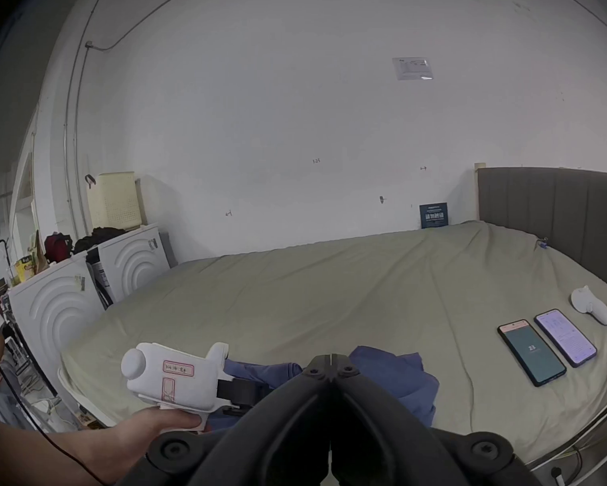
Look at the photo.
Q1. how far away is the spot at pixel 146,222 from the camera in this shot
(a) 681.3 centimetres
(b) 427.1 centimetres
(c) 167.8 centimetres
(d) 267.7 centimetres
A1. (c) 167.8 centimetres

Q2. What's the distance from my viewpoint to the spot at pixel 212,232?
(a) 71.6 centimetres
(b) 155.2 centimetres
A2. (b) 155.2 centimetres

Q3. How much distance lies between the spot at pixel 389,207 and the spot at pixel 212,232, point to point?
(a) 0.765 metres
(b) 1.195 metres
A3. (b) 1.195 metres

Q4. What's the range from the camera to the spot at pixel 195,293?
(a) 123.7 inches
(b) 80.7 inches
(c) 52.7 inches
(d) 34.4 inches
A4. (d) 34.4 inches

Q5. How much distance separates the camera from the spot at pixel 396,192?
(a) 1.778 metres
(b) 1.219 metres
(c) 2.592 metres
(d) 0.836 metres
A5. (b) 1.219 metres

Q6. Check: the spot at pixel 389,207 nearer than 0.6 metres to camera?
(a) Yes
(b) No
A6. (b) No

